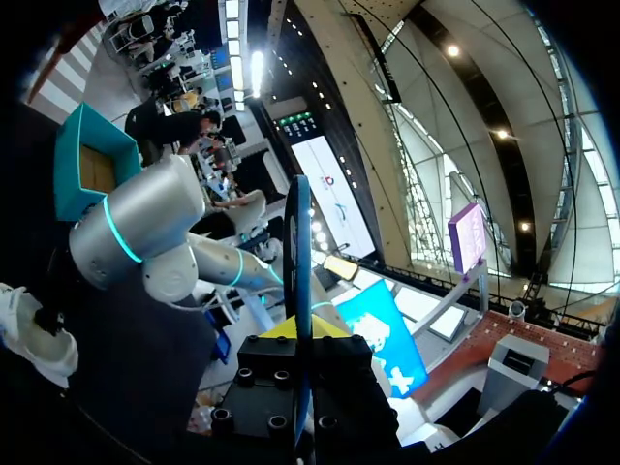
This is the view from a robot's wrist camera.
Q1. how far is the spot at (x=415, y=223) from the spot at (x=455, y=194) in real life
[a] 1.72 metres
[b] 2.57 metres
A1. a

Q2. distance camera the spot at (x=455, y=194)
[a] 2.53 metres
[b] 4.66 metres
[c] 15.83 metres
[d] 8.59 metres
A2. b

Q3. Depth reading at the spot at (x=374, y=253)?
[a] 4.34 metres
[b] 6.93 metres
A3. b

Q4. For this image, is the spot at (x=334, y=105) less than 14 metres away from the camera?
[a] Yes
[b] No
A4. a

Q5. Is the spot at (x=424, y=114) nearer to the camera than the spot at (x=263, y=90), or the other way round?
[a] the spot at (x=424, y=114)
[b] the spot at (x=263, y=90)
A5. a

Q6. What is the true 3D distance from the spot at (x=334, y=105) to the spot at (x=424, y=114)?
[a] 3.02 metres
[b] 6.30 metres
A6. a

Q7. Is the gap between the camera and the spot at (x=356, y=236) smaller than 3 metres?
[a] Yes
[b] No
A7. b

